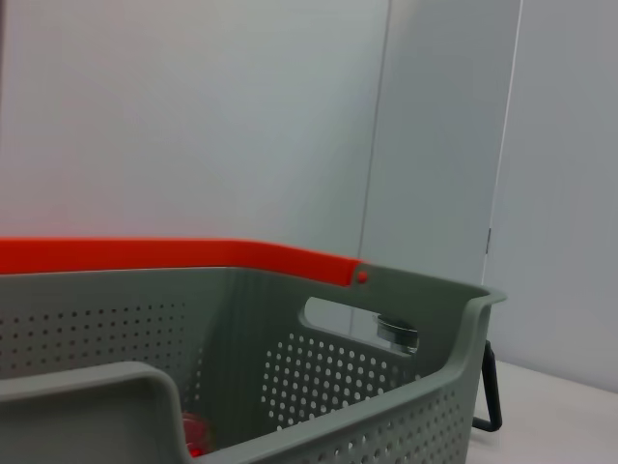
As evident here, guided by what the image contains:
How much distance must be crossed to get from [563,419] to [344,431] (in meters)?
0.583

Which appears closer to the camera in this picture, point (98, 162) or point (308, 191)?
point (98, 162)

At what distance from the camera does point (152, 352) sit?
0.471m

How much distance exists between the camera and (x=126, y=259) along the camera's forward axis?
0.445 meters

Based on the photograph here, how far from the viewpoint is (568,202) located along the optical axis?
0.902 meters

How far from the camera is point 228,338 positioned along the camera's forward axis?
517mm

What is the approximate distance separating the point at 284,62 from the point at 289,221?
155 mm

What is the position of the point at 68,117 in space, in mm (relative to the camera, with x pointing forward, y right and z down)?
(419, -166, -84)

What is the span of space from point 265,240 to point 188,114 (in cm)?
14.7

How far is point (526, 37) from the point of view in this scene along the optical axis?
938 mm

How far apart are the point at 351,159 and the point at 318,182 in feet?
0.200

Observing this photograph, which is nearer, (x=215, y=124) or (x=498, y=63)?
(x=215, y=124)

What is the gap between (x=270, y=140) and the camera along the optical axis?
564 millimetres

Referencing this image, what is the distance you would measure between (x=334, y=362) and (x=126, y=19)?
308mm

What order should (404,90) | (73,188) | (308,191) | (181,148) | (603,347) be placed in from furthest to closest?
(603,347) > (404,90) > (308,191) > (181,148) > (73,188)

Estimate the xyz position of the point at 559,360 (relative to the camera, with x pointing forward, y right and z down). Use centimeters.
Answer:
(90.9, 39.3, 19.0)

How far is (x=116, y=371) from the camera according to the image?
0.158 meters

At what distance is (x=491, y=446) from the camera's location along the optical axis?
2.026ft

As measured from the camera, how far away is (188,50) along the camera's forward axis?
0.482 meters

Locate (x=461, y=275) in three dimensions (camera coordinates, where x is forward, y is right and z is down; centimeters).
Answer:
(91.3, 24.5, 6.0)

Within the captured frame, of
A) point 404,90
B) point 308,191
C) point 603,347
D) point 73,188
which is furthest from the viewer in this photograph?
point 603,347

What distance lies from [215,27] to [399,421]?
0.362 metres

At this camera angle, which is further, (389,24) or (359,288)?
(389,24)
